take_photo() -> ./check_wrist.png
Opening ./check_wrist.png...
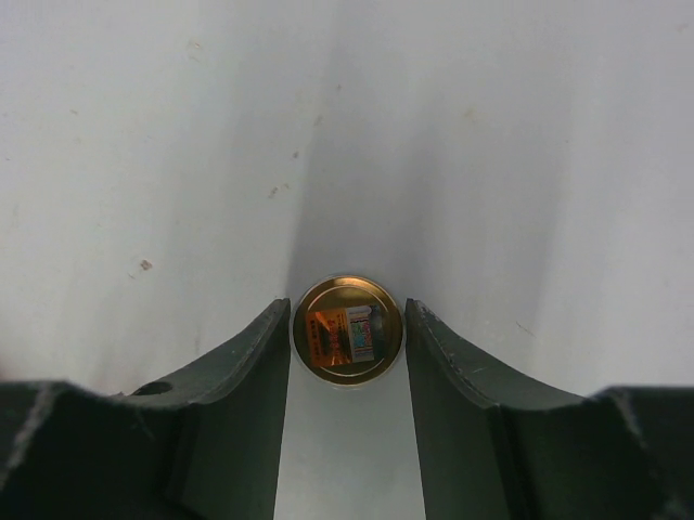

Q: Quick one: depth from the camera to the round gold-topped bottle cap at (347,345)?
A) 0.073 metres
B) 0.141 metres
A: B) 0.141 metres
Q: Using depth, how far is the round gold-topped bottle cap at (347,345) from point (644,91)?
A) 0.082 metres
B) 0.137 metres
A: B) 0.137 metres
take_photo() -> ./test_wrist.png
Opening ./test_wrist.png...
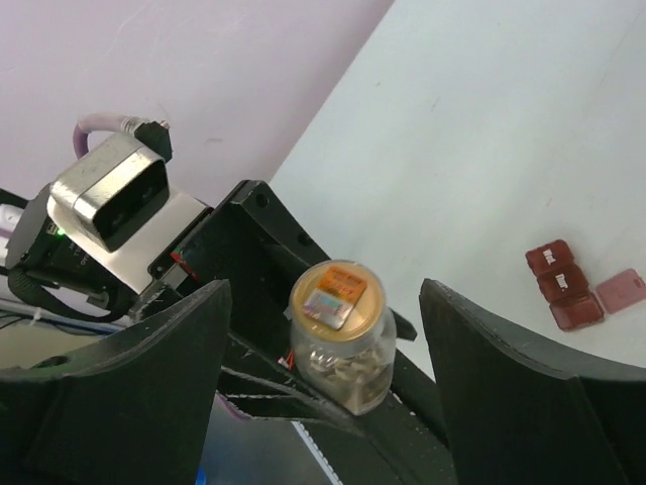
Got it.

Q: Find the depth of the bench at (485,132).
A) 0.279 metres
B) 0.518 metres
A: B) 0.518 metres
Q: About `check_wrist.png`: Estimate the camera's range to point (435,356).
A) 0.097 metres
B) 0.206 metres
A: A) 0.097 metres
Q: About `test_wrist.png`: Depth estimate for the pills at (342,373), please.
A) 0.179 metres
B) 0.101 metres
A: A) 0.179 metres
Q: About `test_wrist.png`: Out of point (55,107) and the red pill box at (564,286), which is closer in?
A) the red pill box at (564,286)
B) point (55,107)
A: A) the red pill box at (564,286)
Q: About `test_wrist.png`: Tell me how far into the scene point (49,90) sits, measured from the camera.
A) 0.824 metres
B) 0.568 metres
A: B) 0.568 metres
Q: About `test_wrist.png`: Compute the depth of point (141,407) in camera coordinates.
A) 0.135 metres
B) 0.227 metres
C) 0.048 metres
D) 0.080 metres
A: D) 0.080 metres
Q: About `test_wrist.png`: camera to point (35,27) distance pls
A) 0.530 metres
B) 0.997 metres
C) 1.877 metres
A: A) 0.530 metres
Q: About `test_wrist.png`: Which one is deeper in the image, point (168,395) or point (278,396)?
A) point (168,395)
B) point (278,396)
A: B) point (278,396)
